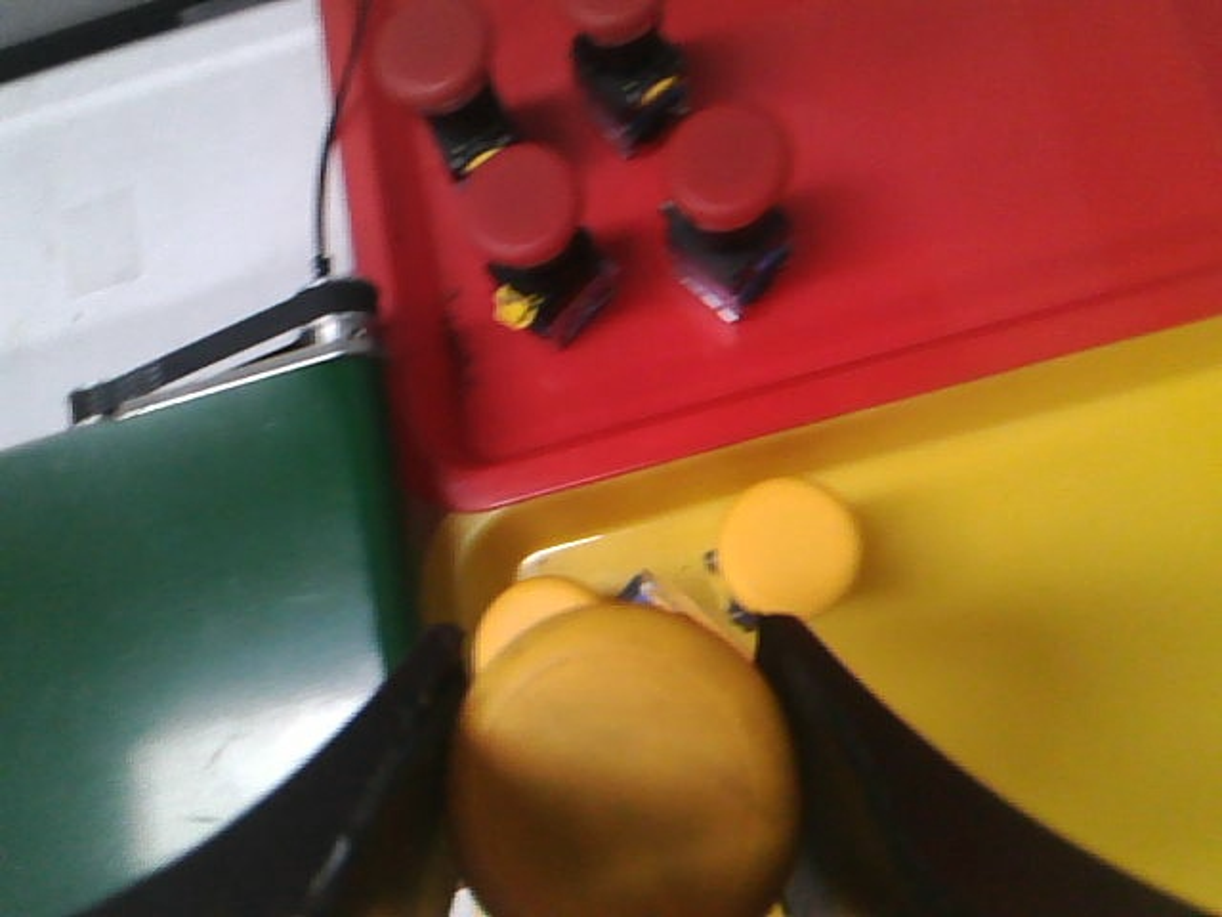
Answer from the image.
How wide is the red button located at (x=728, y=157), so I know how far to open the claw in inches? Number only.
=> 1.4
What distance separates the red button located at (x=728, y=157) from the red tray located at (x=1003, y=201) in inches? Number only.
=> 4.9
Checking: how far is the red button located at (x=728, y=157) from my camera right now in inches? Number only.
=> 11.0
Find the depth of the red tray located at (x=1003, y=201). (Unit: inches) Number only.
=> 13.5
